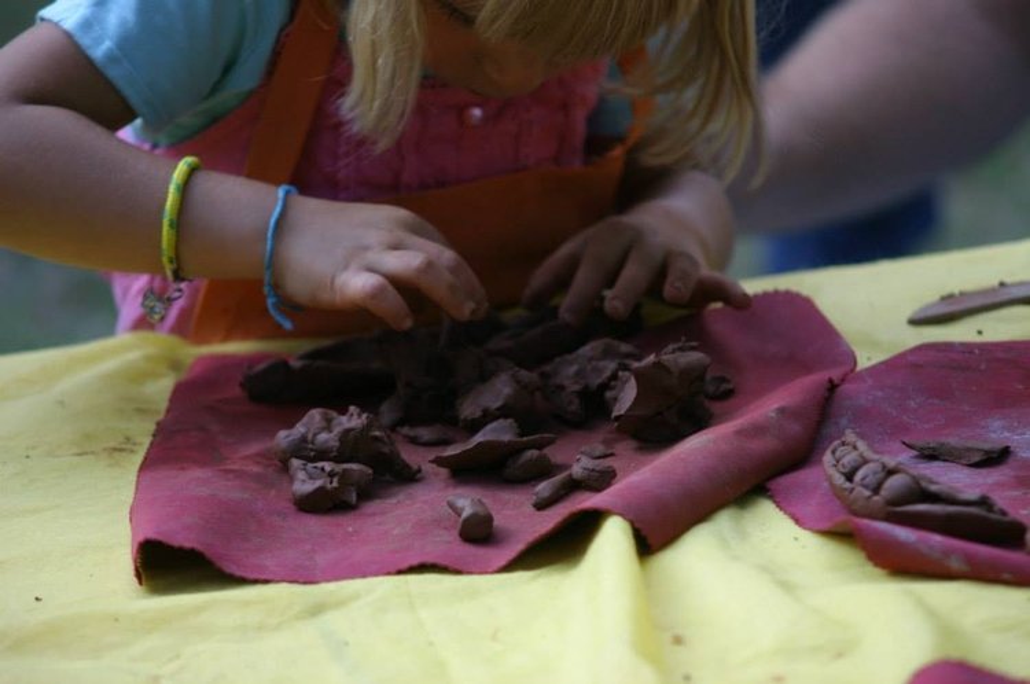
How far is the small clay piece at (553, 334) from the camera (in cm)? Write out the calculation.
Opposite edges: (494, 356), (638, 309)
Actual size ≈ 8.1 cm
Apparent size = √((638 − 494)² + (356 − 309)²) = 151 px
Focal length ≈ 2560 px
Distance from the camera = focal length × actual size / apparent size = 2560 × 8.1 / 151 = 137.3 cm
